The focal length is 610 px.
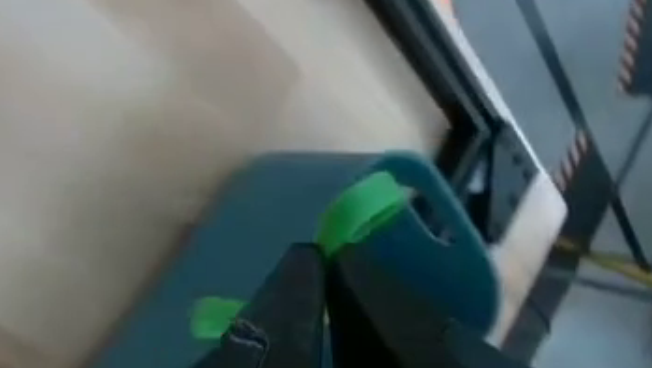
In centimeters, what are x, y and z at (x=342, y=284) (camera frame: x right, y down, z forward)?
(0.2, 1.5, 9.0)

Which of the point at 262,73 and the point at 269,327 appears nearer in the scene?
the point at 269,327

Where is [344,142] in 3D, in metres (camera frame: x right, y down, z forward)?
(0.009, -0.022, 0.321)

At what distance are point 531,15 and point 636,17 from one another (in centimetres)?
80.3

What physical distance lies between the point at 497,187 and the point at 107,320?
0.254 m

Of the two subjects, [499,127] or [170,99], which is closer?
[170,99]

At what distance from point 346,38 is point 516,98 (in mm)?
1849

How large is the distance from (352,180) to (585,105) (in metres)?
2.401

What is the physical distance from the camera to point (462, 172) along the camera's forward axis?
14.65 inches

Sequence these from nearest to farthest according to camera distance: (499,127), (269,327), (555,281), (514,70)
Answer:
(269,327), (499,127), (514,70), (555,281)

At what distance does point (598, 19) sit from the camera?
2311 mm

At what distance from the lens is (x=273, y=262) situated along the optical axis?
0.208 metres

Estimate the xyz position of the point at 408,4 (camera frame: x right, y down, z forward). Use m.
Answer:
(0.040, -0.089, 0.305)

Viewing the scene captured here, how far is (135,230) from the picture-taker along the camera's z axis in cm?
24.8

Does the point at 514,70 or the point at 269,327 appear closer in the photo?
the point at 269,327

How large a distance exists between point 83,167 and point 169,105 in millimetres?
43

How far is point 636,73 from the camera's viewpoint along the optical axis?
2638mm

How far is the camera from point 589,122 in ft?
7.982

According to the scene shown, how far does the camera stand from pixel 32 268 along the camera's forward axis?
222 millimetres

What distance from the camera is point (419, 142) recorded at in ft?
1.195

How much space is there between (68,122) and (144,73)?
0.119 feet

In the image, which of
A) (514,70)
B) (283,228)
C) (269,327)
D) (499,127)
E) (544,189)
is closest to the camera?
(269,327)

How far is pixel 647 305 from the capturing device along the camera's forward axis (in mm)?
3341
